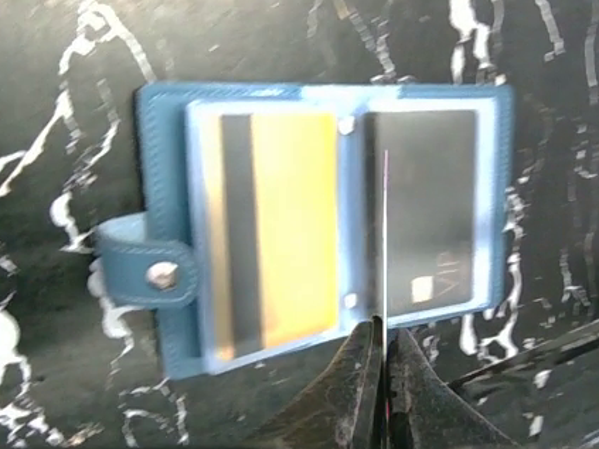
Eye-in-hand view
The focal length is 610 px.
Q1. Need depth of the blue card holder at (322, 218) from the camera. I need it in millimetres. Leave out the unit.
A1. 234

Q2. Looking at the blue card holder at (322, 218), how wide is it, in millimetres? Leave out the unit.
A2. 99

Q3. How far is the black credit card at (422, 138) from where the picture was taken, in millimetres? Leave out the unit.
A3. 249

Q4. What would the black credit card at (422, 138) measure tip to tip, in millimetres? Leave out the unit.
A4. 85

